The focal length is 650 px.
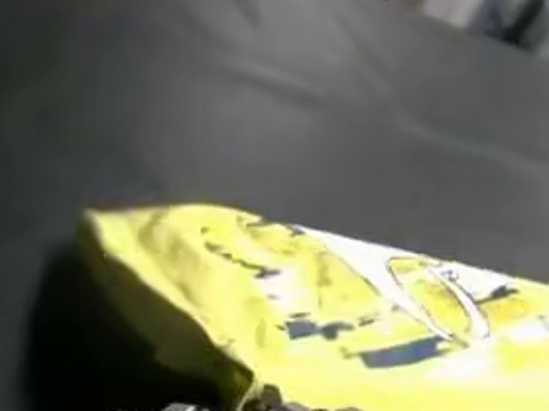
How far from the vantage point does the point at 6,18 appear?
0.414 metres

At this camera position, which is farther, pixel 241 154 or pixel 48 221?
pixel 241 154

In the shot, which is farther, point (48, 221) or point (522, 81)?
point (522, 81)

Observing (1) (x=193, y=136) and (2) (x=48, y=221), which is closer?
(2) (x=48, y=221)

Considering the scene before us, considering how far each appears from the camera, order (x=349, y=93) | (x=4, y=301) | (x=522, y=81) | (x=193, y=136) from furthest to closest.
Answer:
1. (x=522, y=81)
2. (x=349, y=93)
3. (x=193, y=136)
4. (x=4, y=301)

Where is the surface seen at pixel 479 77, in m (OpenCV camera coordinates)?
(0.165, -0.104, 0.558)

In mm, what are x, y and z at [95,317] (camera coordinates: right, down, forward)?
(-79, 49, 277)

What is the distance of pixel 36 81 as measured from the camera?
378 millimetres

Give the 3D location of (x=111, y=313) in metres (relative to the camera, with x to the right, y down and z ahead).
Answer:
(-0.073, 0.048, 0.280)

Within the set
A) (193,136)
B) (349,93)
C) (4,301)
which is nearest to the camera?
(4,301)

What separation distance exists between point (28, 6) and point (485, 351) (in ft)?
1.166

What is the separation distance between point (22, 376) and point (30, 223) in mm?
84

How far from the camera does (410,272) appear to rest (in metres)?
0.338

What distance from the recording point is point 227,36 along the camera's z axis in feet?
1.587

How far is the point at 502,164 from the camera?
18.66 inches

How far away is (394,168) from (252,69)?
121mm

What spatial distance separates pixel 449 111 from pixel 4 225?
0.339m

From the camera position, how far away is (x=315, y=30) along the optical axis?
53.1cm

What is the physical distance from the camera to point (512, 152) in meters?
0.489

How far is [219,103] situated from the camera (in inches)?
16.61

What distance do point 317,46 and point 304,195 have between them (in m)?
0.178

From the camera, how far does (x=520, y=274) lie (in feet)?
1.292
